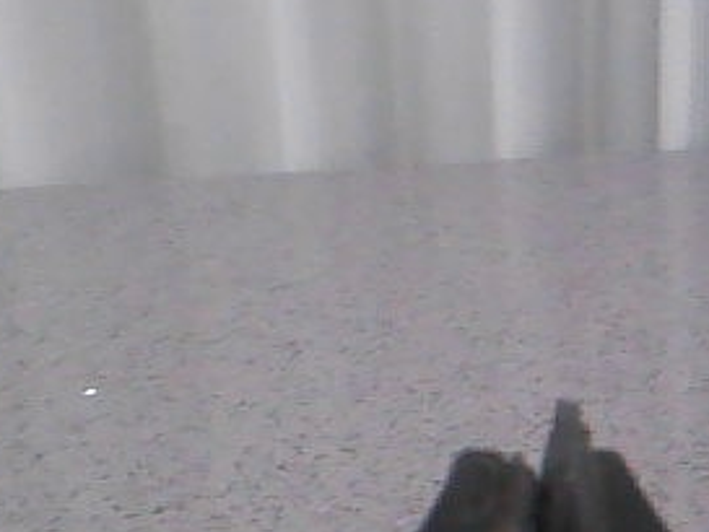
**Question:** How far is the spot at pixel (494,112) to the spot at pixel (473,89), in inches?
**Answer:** 0.8 in

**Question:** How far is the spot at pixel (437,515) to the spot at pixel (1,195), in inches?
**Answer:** 27.6 in

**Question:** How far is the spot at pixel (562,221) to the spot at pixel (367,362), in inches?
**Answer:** 7.3 in

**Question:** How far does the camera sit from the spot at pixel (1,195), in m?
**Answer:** Depth: 0.772 m.

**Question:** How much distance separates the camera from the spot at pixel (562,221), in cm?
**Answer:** Estimated at 66.7 cm.

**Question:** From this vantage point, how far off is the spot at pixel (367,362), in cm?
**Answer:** Maybe 52.6 cm.

